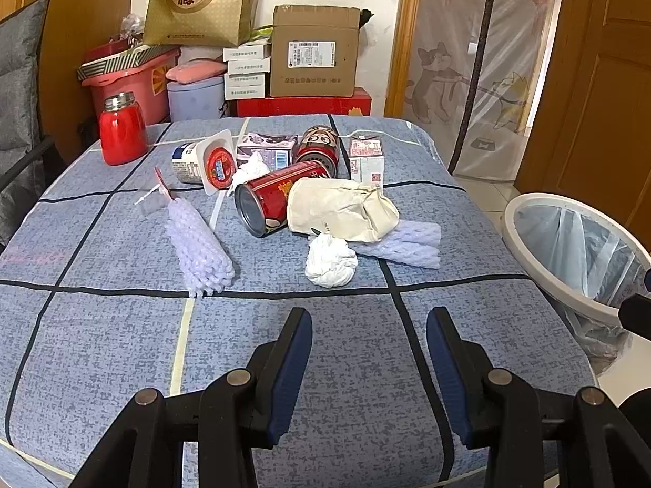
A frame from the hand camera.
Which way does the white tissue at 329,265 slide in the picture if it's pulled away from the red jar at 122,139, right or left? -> Right.
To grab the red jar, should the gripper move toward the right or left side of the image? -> Left.
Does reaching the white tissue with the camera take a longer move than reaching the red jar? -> No.
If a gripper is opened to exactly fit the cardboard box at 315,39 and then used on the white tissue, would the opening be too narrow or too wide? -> Too wide.
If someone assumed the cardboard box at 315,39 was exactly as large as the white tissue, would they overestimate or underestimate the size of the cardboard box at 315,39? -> Underestimate.
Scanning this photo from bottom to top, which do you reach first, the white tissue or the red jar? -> The white tissue.
